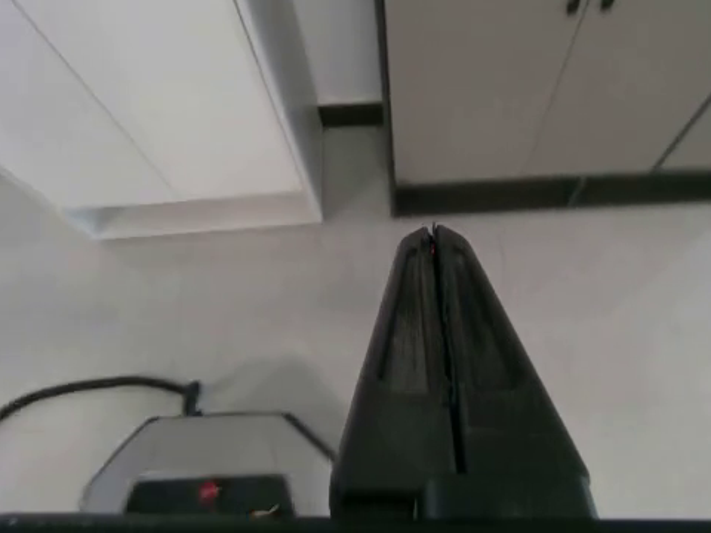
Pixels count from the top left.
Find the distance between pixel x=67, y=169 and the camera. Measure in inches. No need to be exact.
39 in.
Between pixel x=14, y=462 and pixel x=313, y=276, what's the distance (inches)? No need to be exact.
30 in.
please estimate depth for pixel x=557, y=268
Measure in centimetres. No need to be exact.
107 cm.
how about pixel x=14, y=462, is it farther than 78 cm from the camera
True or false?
True.
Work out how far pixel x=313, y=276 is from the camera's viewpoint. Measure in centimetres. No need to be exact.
115 cm.
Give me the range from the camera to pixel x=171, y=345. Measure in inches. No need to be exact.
45 in.
